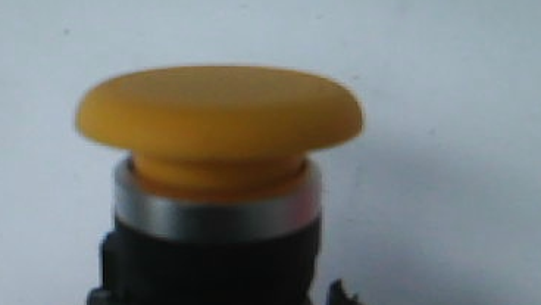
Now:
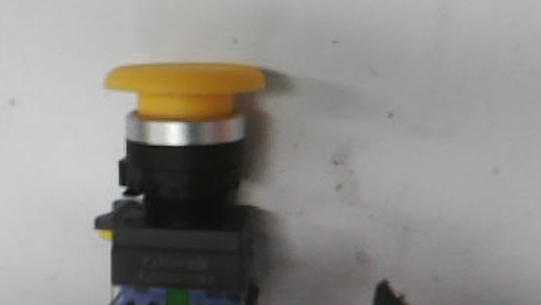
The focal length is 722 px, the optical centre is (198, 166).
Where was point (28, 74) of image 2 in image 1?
[83, 18]
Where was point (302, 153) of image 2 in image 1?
hidden
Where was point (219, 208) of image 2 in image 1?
moved
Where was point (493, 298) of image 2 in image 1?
[414, 238]
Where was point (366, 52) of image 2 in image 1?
[341, 34]
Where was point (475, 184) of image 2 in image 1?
[411, 146]
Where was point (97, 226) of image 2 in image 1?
moved
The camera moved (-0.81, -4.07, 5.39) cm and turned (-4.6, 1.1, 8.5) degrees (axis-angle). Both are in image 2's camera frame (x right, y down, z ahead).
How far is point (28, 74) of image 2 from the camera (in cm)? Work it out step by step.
In image 1: (83, 18)
Lens distortion: small
With the camera's turn undone = (83, 18) rotated by (4.6, -1.1, -8.5) degrees = (41, -24)
Disparity in y = -24 - 74 = -98 px
Pixels from centre = -24 - 166 = -190 px
Depth = (focal length * move down - pixels from centre * move ahead) / disparity = (722 * (-4.07) - (-190) * 5.39) / (-98) = (-2938.54 - (-1024.1)) / (-98) = -1914.44 / (-98) = 19.5 cm
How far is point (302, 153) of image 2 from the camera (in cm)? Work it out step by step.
In image 1: hidden, so can't triangulate
Depth by eye ≈ 19.1 cm
